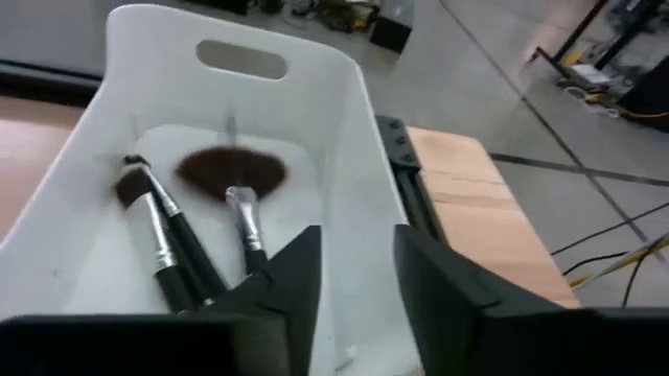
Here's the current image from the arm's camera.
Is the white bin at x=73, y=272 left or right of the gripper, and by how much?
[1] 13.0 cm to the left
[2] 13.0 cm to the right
[1] 13.0 cm to the left
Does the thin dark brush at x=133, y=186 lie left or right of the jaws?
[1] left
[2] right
[1] left
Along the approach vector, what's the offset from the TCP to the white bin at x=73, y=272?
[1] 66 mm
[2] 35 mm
[2] 35 mm
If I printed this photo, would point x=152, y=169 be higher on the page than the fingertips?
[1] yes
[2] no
[1] yes
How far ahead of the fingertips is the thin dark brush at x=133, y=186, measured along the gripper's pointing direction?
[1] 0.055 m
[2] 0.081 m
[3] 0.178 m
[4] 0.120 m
[2] 0.081 m
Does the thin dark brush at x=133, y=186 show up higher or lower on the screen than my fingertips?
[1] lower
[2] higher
[2] higher
